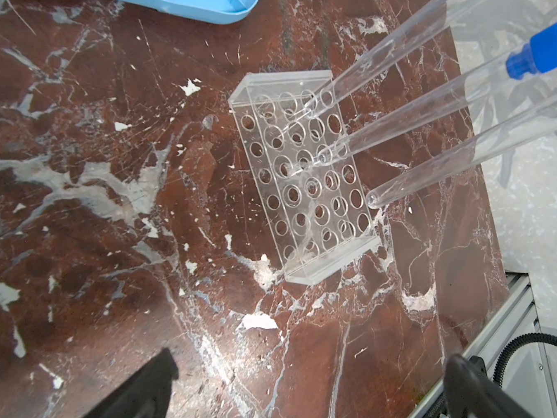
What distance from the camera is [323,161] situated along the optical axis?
0.240 m

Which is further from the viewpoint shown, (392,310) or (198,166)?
(392,310)

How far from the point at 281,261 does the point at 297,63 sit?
0.160 m

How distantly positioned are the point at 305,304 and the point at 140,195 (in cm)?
13.8

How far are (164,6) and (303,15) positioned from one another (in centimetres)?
12.5

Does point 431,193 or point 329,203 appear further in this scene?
point 431,193

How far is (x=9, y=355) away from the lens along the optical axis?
0.465ft

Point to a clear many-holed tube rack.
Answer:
(304,175)

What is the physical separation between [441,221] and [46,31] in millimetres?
379

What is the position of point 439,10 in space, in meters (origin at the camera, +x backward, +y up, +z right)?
(-0.131, 0.091, 0.080)

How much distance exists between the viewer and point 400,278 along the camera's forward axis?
277mm

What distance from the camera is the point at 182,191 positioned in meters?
0.186

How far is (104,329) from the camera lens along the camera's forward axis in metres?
0.159

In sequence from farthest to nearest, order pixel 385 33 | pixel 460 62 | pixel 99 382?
pixel 460 62 → pixel 385 33 → pixel 99 382

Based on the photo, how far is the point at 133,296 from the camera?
16.7cm

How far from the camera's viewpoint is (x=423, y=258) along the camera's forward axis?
30.0 centimetres

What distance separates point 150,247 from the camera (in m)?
0.174

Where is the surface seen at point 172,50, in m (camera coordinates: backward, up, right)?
(-0.193, 0.097, -0.068)
